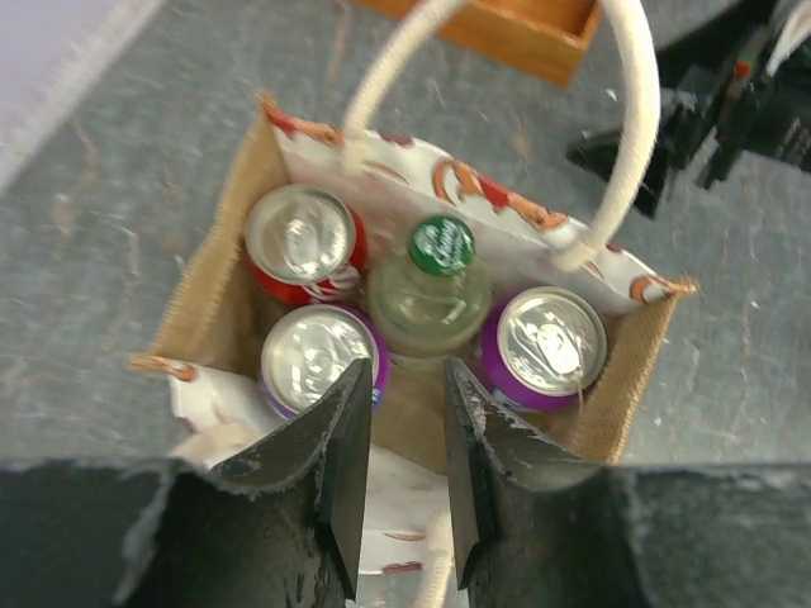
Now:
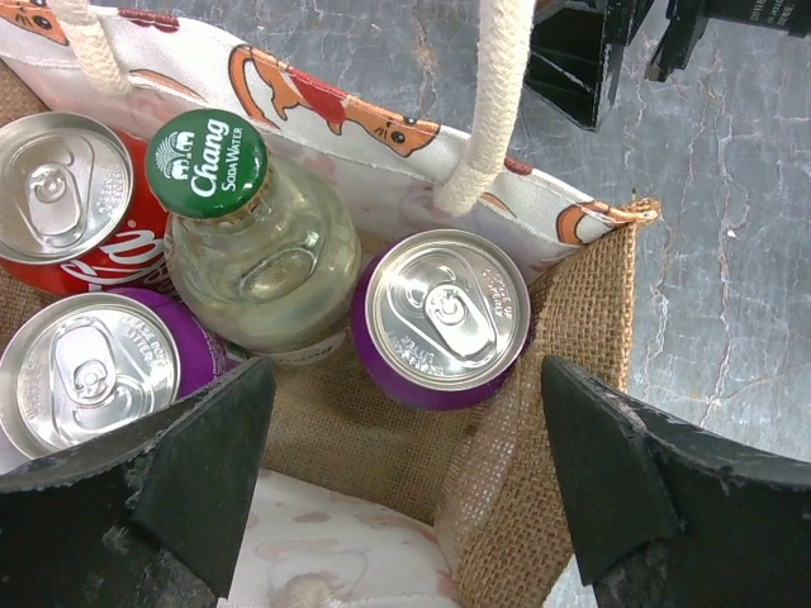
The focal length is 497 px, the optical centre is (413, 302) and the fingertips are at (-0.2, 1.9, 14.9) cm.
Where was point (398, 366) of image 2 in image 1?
[516, 374]
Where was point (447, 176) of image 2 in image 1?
[564, 247]
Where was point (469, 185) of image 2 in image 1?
[578, 254]
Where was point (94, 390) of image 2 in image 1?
[321, 367]
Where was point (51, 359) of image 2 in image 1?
[296, 343]
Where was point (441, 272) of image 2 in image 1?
[549, 316]
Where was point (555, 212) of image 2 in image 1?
[630, 278]
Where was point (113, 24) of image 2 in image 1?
[372, 140]
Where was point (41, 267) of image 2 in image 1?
[289, 285]
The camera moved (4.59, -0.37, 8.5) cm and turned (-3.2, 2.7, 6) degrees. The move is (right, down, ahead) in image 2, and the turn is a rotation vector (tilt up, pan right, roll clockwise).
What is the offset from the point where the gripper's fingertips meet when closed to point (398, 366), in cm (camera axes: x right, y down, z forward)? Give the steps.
In image 1: (516, 374)
Lens distortion: small
Corrected for the turn = (516, 374) rotated by (3.2, -2.7, -6) degrees = (497, 336)
Parallax in x = 497 - 398 = 99 px
Pixels from centre = 497 - 413 = 84 px
Depth = (focal length * move right - pixels from centre * move ahead) / parallax = (497 * 4.59 - 84 * 8.5) / 99 = (2281.23 - 714) / 99 = 1567.23 / 99 = 15.8 cm
Right of the camera = (x - centre x) * depth / focal length = (398 - 413) * 15.8 / 497 = -0.5 cm
Down from the camera = (y - centre y) * depth / focal length = (366 - 302) * 15.8 / 497 = 2.0 cm
Offset = (right, down, depth) - fingertips = (-0.5, 2.0, 15.8) - (-0.2, 1.9, 14.9) = (-0.3, 0.1, 0.9) cm
Between the fingers? maybe
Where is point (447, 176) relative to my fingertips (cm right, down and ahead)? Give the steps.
In image 1: (564, 247)
Lens distortion: small
Corrected for the turn = (564, 247) rotated by (3.2, -2.7, -6) degrees = (532, 205)
Parallax in x = 532 - 447 = 85 px
Pixels from centre = 532 - 413 = 119 px
Depth = (focal length * move right - pixels from centre * move ahead) / parallax = (497 * 4.59 - 119 * 8.5) / 85 = (2281.23 - 1011.5) / 85 = 1269.73 / 85 = 14.9 cm
Right of the camera = (x - centre x) * depth / focal length = (447 - 413) * 14.9 / 497 = 1.0 cm
Down from the camera = (y - centre y) * depth / focal length = (176 - 302) * 14.9 / 497 = -3.8 cm
Offset = (right, down, depth) - fingertips = (1.0, -3.8, 14.9) - (-0.2, 1.9, 14.9) = (1.2, -5.7, 0.0) cm
Between the fingers? no
